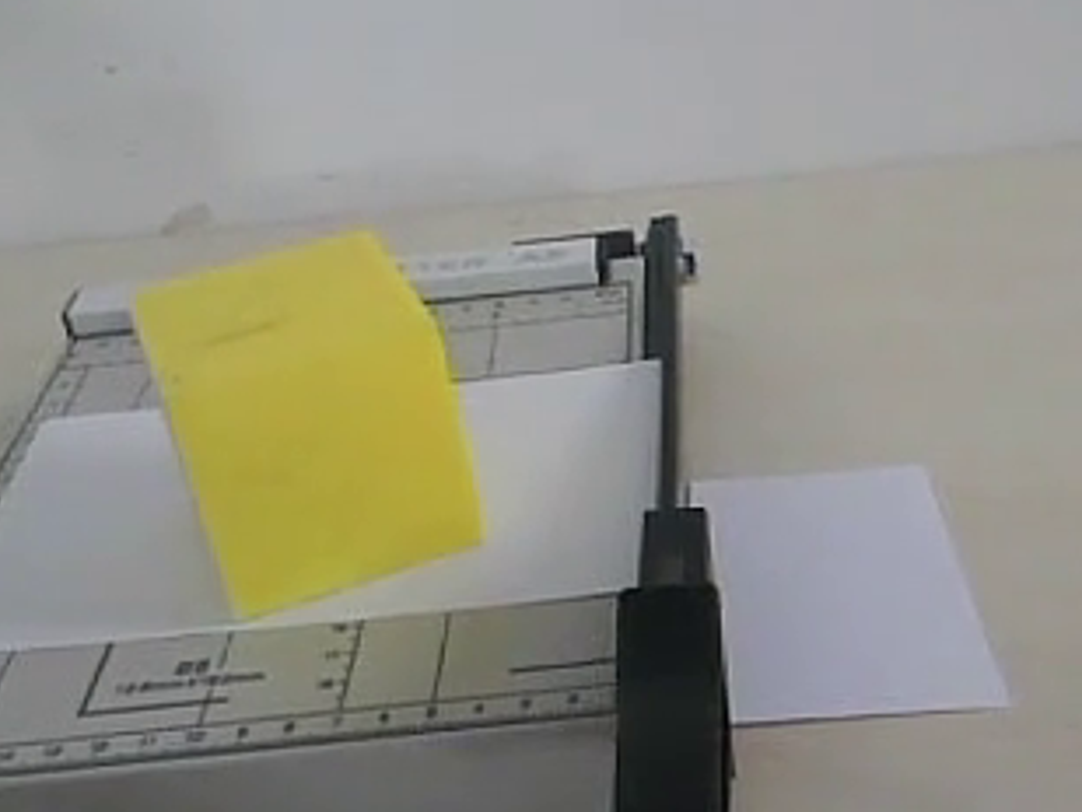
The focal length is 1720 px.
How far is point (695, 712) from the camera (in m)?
0.312
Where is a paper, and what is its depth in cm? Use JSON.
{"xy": [295, 362], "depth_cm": 37.6}
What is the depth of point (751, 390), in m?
0.541
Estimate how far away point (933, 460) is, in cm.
49.7
